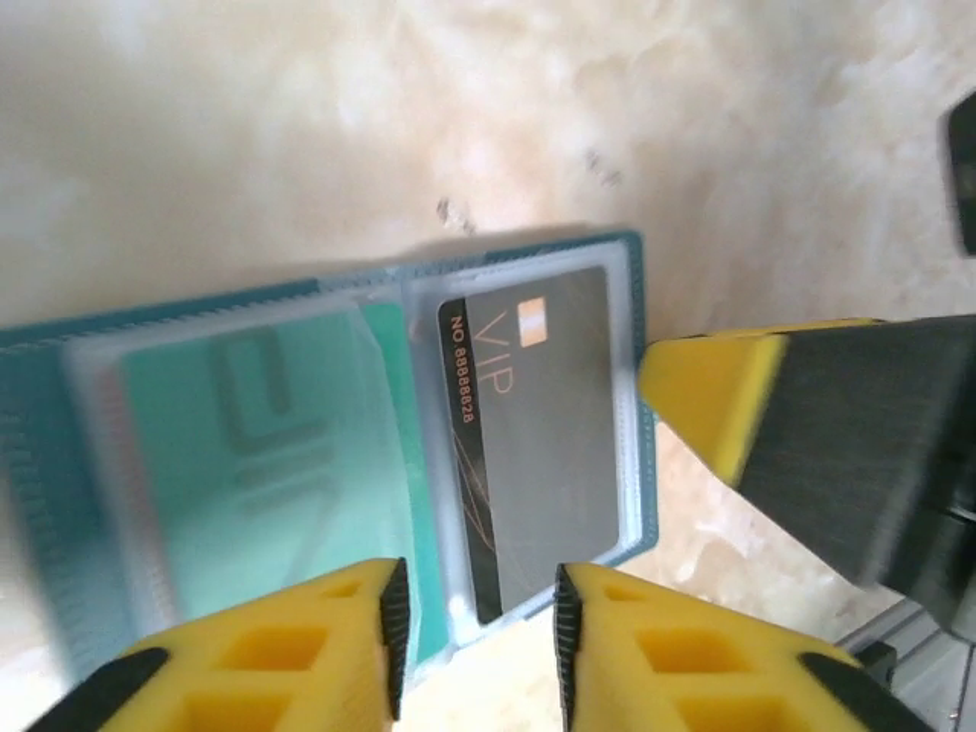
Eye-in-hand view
Would you disagree or agree that, from the camera's view, the teal-green card at pixel (260,443) is not on the gripper's right? agree
From the camera's view, which of left or right makes the statement 'the teal-green card at pixel (260,443) lies to the ___ of the dark VIP card at pixel (534,426)' untrue? right
